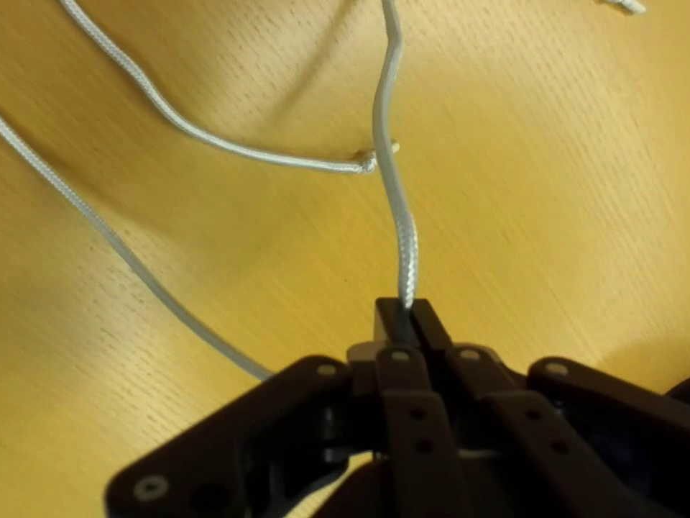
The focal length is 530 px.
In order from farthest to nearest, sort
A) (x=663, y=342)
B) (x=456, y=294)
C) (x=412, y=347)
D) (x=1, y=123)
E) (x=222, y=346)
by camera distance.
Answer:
(x=663, y=342) → (x=456, y=294) → (x=222, y=346) → (x=1, y=123) → (x=412, y=347)

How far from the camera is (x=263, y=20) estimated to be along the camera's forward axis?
271 mm

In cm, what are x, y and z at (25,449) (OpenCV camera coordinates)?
(-18.8, 11.2, 29.7)

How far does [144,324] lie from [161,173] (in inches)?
3.48

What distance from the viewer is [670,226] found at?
0.41m

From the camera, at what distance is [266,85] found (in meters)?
0.28

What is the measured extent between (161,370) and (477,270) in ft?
0.71

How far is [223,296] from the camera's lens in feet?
1.02

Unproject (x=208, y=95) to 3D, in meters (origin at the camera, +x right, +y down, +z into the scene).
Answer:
(-0.072, -0.086, 0.274)

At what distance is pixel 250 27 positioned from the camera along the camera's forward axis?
27.0 centimetres

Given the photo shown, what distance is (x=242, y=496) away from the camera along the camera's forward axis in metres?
0.09

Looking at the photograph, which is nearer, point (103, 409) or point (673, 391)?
point (103, 409)

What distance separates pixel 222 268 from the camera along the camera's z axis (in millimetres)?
304

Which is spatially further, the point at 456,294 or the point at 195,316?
the point at 456,294

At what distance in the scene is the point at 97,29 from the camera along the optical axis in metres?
0.25

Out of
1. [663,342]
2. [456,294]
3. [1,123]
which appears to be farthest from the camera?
[663,342]

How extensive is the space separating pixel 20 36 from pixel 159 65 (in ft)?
0.21

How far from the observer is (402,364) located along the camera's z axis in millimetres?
126

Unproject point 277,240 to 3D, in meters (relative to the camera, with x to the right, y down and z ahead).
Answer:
(-0.040, -0.011, 0.311)

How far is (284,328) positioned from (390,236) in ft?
0.29

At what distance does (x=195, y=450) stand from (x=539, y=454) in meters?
0.06

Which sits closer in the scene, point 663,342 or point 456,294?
point 456,294
